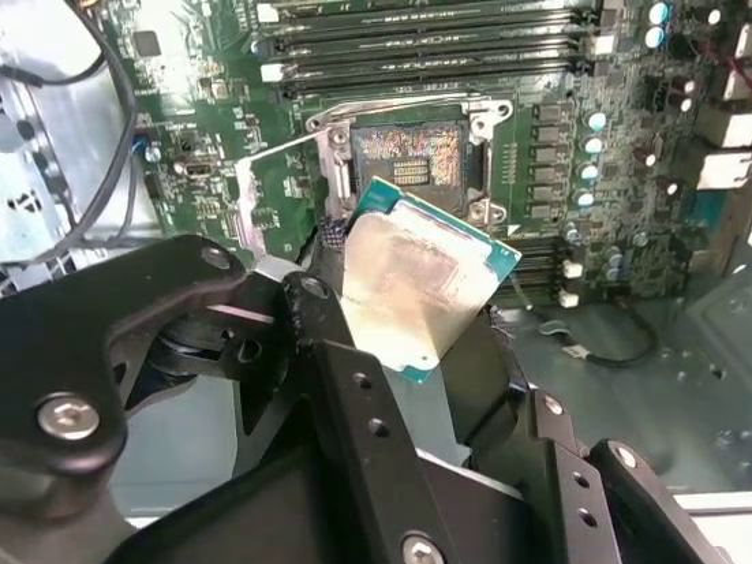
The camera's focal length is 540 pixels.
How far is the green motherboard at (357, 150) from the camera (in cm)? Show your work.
Actual size ≈ 28.6 cm
Edge pixels: (139, 150), (717, 150)
Size in pixels = 717 - 139 = 578 px
Depth = focal length * actual size / size in pixels = 540 * 28.6 / 578 = 26.7 cm
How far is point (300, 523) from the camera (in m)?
0.067
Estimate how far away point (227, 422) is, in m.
0.276
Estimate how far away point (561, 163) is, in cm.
28.1
